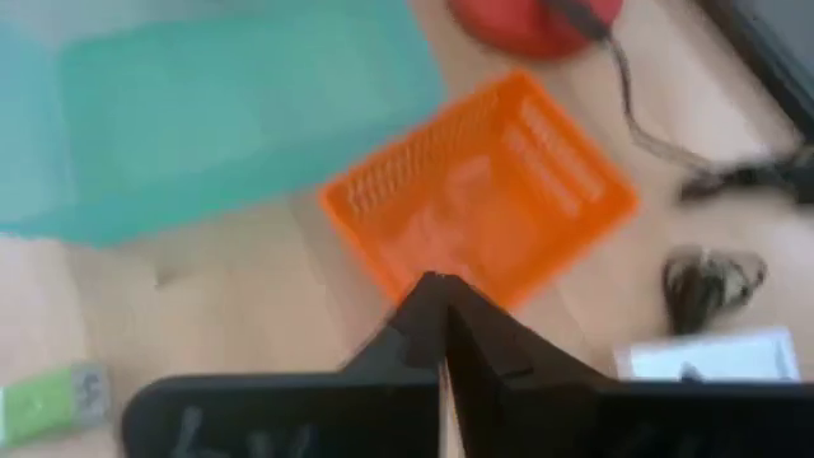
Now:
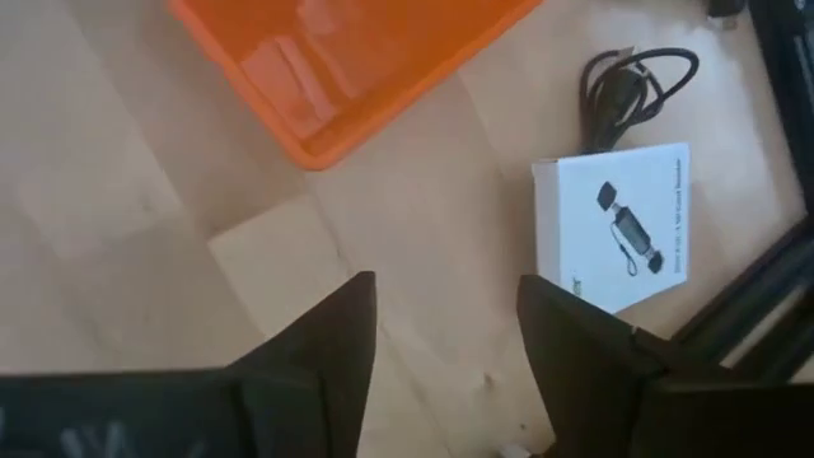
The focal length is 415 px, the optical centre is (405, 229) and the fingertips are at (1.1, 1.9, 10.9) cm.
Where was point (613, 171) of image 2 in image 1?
[694, 355]
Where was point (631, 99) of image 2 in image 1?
[711, 293]
